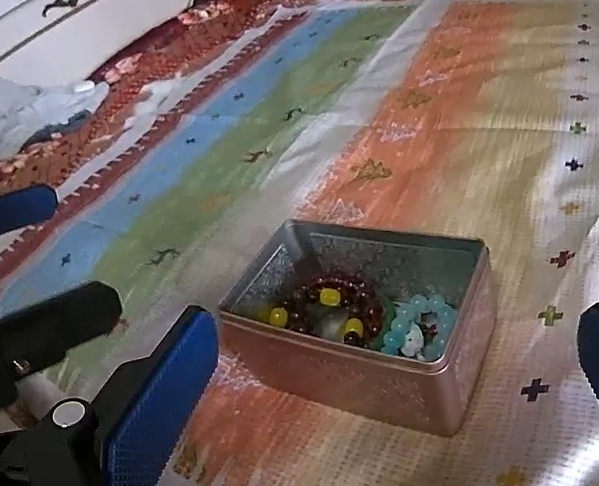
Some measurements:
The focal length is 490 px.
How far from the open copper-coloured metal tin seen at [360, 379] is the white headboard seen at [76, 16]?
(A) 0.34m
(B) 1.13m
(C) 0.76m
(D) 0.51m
(B)
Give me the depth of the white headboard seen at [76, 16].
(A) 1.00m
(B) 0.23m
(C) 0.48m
(A)
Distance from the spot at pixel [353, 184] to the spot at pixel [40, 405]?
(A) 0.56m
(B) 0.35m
(B)
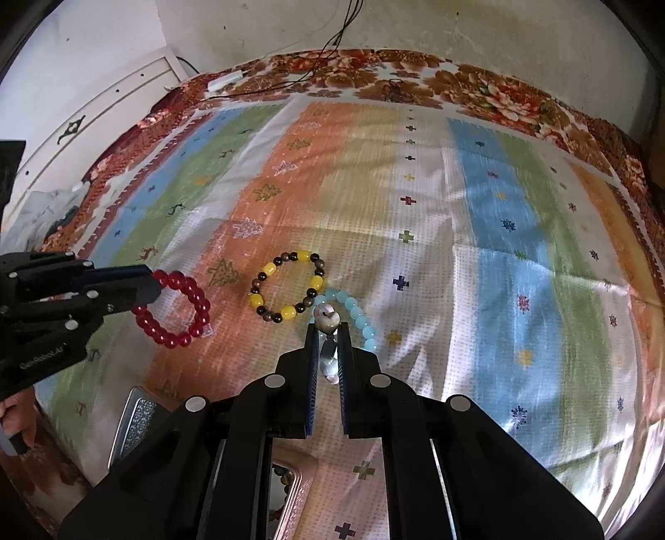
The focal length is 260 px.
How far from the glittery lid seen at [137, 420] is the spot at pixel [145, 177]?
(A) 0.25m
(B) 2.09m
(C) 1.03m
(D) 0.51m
(D)
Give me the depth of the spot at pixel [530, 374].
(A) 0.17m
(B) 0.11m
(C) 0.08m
(A)
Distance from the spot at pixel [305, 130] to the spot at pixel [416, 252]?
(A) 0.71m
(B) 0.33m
(B)
